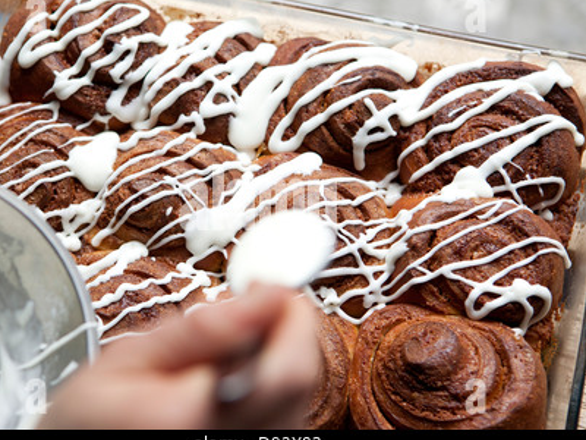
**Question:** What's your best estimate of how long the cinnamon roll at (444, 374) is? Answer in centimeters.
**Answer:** 7.5 centimeters

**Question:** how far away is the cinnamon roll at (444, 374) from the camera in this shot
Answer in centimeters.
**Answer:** 41.7 centimeters

